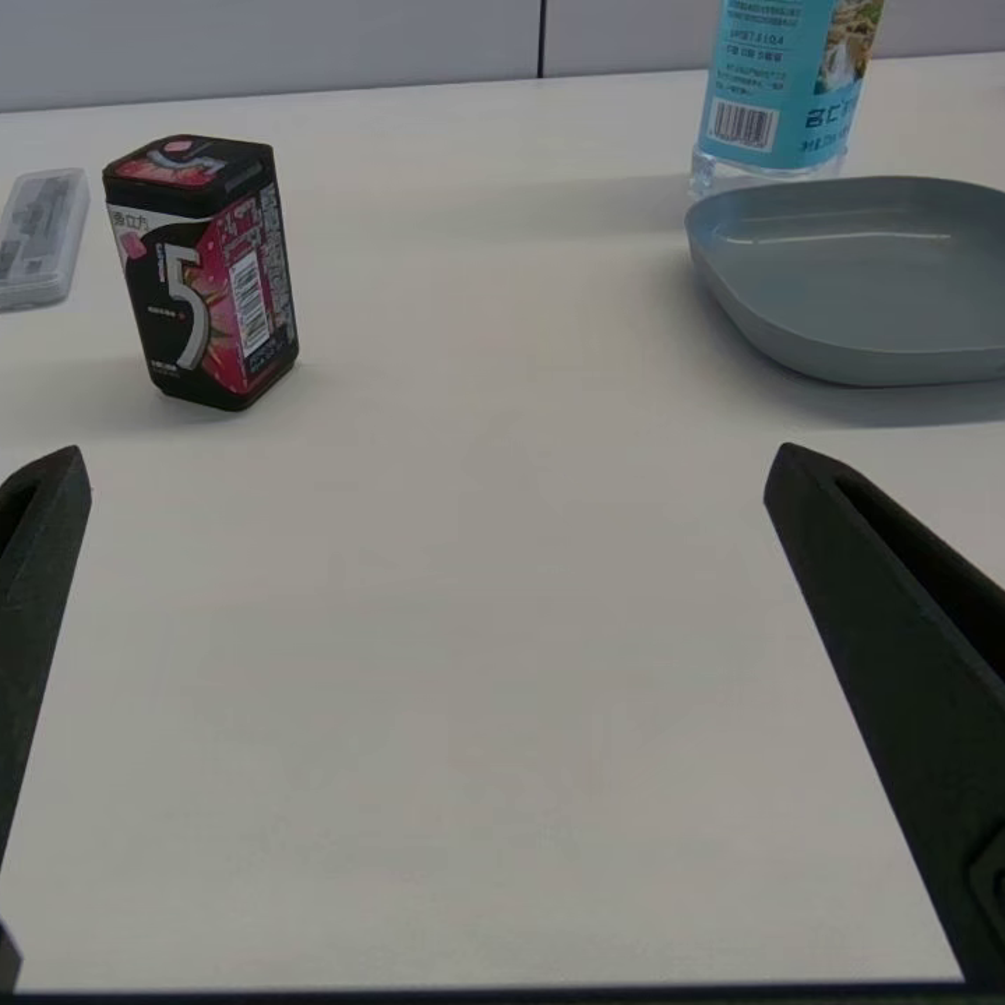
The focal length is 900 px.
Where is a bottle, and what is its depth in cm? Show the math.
Location: (796, 43)
Edge pixels: (708, 83), (854, 111)
Apparent size = √((854 - 708)² + (111 - 83)²) = 149 px
True size ≈ 6.3 cm
Depth = focal length · true size / apparent size = 900 · 6.3 / 149 = 38.1 cm
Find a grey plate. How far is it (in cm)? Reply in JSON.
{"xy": [895, 281], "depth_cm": 34.8}
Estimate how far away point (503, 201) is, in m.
0.440
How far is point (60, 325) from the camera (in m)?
0.374
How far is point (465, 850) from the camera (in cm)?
18.8
